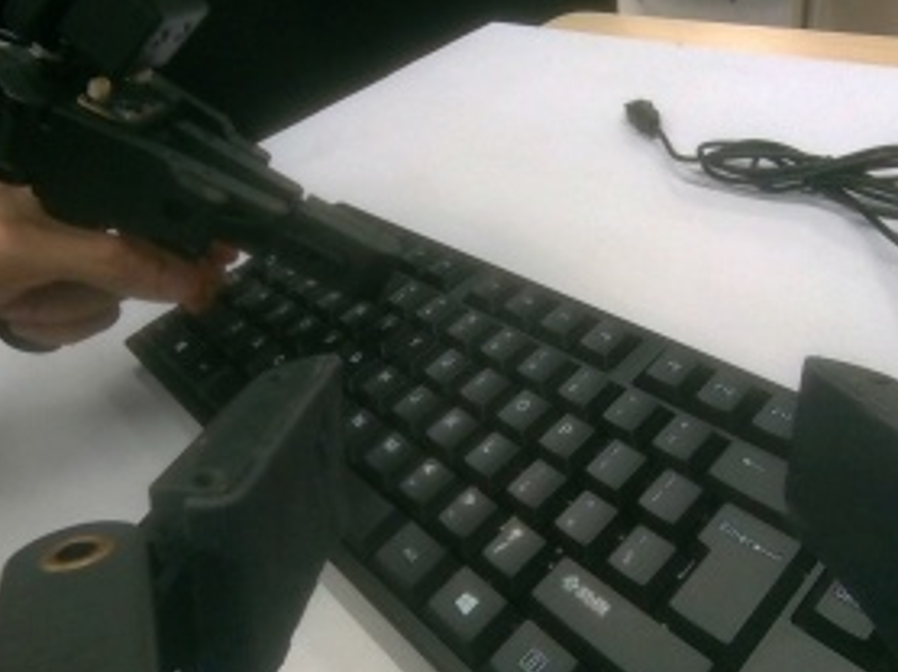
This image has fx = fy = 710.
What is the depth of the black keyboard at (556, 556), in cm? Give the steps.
Real span ~ 12.5 cm
Edge pixels: (439, 668), (750, 372)
Apparent span = sqrt((750 - 439)**2 + (668 - 372)**2) = 429 px
Distance = focal length * real span / apparent span = 710 * 12.5 / 429 = 20.7 cm
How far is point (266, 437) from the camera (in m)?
0.076
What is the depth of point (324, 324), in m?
0.288
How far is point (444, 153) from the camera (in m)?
0.434
